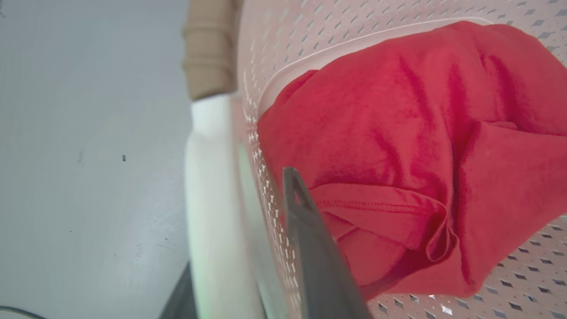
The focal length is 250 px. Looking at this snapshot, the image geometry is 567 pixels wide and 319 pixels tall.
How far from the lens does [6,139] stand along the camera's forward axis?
0.36m

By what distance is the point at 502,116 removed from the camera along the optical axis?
0.22 m

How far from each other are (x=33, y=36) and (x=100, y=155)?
0.24 metres

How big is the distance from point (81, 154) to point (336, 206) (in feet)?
1.32

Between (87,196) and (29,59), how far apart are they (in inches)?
10.08

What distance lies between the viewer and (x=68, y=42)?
1.244ft

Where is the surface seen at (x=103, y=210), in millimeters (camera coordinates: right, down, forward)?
(-285, 82, 371)

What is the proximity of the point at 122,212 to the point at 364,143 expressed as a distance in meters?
0.38

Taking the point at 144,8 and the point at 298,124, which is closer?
the point at 298,124

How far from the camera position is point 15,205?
358 mm

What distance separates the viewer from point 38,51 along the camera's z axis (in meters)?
0.37

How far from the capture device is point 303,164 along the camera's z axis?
20.6 cm

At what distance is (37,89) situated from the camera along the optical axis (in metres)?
0.37

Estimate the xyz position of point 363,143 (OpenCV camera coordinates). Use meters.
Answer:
(0.063, -0.013, 0.199)

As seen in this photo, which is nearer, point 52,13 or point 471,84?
point 471,84

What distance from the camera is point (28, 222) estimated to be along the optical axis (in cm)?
35.9

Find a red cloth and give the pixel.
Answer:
(404,136)
